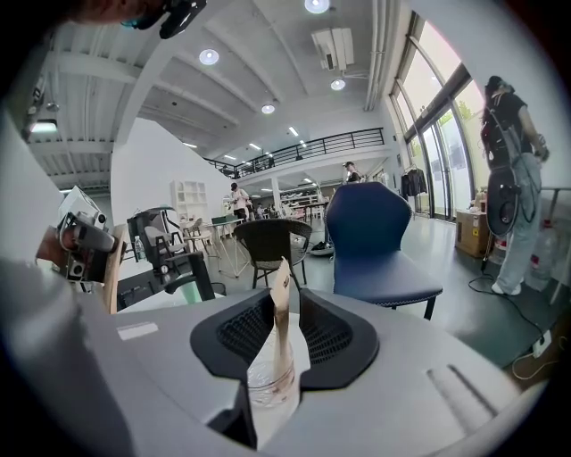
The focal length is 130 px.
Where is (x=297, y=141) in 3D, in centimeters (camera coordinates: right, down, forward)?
(53.5, -417.6, 623.8)

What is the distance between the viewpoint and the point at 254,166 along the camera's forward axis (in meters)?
6.97

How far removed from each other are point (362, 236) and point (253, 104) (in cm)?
736.8

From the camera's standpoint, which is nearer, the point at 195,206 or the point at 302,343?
the point at 302,343

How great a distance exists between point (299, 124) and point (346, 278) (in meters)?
7.32

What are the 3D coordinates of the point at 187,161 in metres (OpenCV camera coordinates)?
(-2.907, -1.835, 3.232)

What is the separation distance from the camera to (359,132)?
15.389ft

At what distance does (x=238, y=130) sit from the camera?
609.7cm

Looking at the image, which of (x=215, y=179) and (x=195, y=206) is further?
(x=215, y=179)

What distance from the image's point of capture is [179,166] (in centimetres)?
300.2

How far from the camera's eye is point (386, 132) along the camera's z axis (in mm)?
3929

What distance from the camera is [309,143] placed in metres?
5.62

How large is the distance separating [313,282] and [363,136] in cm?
618.5

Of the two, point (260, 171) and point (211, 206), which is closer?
point (211, 206)

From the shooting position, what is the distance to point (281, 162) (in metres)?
6.62

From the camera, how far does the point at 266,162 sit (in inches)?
271.74

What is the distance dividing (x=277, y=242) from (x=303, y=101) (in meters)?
7.09
